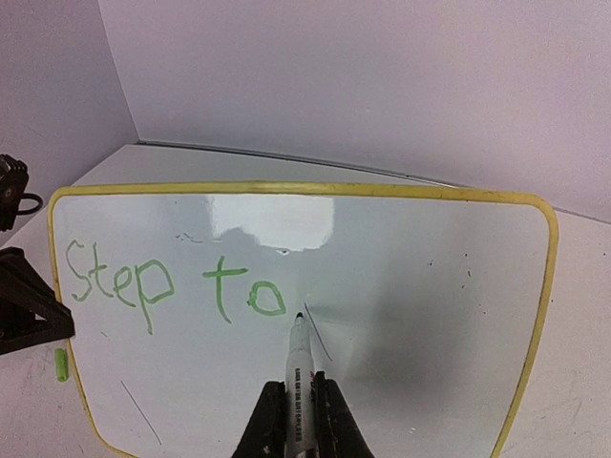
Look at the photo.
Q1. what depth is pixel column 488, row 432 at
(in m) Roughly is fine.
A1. Around 0.14 metres

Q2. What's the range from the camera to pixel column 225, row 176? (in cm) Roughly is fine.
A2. Around 56 centimetres

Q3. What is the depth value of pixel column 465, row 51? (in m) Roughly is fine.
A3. Around 0.37 metres

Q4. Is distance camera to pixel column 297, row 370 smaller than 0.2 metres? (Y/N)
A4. Y

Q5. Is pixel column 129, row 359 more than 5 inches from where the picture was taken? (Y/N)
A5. Y

